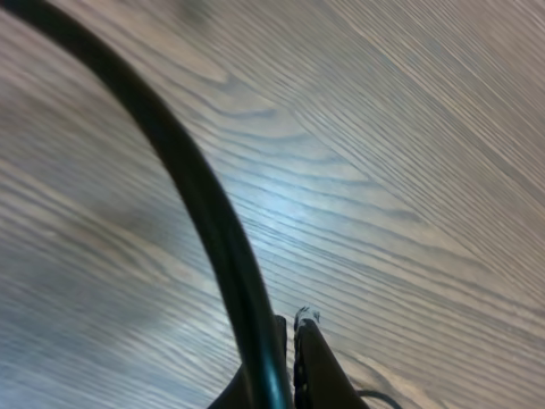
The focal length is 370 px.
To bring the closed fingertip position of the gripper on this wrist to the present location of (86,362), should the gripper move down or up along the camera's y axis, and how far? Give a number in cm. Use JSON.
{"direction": "down", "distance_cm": 6.2}

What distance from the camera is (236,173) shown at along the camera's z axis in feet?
0.828

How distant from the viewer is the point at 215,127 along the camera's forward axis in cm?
24.8

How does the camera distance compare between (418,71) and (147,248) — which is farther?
(418,71)

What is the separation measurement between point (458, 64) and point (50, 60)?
0.300 metres

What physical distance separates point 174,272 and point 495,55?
32.3 centimetres

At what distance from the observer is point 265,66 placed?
257 millimetres

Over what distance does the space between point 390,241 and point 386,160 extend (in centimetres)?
6.4

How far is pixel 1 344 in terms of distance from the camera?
0.218 meters

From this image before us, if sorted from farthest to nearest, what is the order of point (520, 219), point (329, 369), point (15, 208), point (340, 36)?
point (520, 219), point (340, 36), point (15, 208), point (329, 369)

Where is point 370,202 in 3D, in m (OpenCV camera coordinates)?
(0.076, -0.001, 0.281)

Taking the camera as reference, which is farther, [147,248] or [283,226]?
[283,226]

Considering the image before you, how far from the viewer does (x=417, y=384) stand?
0.295 metres

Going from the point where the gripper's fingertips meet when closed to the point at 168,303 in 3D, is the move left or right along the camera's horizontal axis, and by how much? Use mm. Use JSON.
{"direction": "left", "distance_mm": 72}

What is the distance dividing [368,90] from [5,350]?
0.951 feet

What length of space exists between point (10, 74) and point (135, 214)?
10.3cm

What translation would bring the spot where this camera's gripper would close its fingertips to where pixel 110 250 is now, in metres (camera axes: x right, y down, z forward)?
(-0.104, -0.006, 0.137)

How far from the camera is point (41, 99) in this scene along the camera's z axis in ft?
0.726

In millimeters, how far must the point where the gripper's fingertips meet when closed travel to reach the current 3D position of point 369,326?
209

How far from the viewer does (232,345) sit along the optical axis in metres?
0.253

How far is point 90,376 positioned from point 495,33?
16.16 inches

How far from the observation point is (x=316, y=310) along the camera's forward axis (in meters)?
0.270

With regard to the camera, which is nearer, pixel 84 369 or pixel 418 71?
pixel 84 369

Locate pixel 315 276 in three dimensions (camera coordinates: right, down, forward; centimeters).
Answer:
(3.2, 5.3, 26.9)

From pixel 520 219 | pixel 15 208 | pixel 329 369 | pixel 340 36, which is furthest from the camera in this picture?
pixel 520 219

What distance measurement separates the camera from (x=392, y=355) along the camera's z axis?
28.8 cm

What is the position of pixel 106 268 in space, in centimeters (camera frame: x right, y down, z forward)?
(-10.1, 3.9, 23.2)
